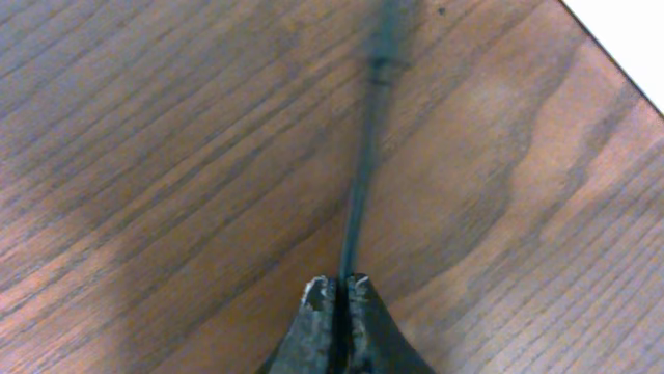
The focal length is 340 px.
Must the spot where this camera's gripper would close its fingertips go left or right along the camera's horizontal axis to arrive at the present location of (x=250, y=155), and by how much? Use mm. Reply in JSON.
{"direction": "left", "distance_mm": 24}

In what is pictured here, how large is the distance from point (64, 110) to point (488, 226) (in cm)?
13.8

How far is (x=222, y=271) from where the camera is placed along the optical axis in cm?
10.1

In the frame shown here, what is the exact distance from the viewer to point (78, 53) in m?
0.10

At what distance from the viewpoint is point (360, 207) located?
10.6 centimetres

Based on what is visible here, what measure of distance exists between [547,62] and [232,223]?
0.12 m

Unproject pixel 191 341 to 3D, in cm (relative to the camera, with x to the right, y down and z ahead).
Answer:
(-4.0, 4.6, 9.8)

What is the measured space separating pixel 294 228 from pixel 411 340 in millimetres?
50

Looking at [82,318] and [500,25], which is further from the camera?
[500,25]

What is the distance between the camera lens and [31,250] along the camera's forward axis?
0.10 m

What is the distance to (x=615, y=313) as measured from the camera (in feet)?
0.35

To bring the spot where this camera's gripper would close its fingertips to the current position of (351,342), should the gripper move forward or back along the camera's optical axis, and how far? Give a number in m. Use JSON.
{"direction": "back", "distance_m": 0.028}

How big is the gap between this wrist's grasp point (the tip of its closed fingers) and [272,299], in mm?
18

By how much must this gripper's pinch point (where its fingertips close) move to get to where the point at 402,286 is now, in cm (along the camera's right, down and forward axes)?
(2.3, -0.4, 0.9)

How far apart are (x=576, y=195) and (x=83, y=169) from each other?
0.16 meters

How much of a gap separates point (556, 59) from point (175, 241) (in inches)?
5.53

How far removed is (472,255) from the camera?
0.351ft

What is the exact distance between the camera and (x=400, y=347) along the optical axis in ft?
0.21

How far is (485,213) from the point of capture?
10.9cm

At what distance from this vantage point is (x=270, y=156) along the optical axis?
106 millimetres

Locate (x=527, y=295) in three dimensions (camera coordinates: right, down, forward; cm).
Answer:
(6.4, 3.5, 10.7)

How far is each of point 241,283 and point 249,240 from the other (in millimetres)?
13

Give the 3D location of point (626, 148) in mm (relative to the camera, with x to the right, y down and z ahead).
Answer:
(102, -13, 115)
